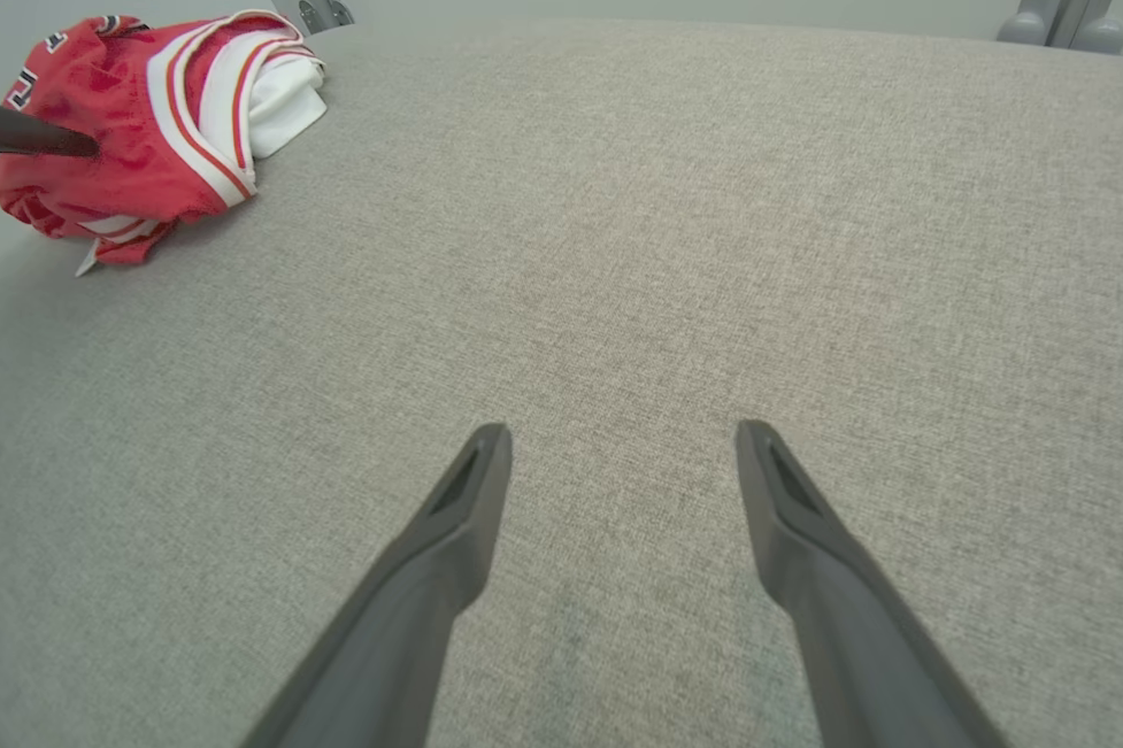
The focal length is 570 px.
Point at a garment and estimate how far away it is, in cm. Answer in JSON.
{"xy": [143, 118], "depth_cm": 28.0}
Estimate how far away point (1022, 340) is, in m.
0.168
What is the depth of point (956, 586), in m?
0.136
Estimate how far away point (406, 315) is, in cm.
22.7
